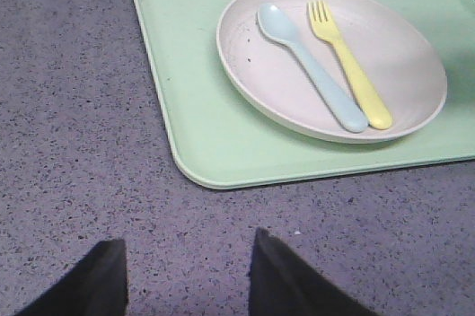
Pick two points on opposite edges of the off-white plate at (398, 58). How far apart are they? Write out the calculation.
Real span ≈ 19.5 cm
Opposite edges: (219, 23), (443, 104)
Apparent span = √((443 - 219)² + (104 - 23)²) = 238 px
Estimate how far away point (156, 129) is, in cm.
34.1
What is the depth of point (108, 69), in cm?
37.3
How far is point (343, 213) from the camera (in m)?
0.318
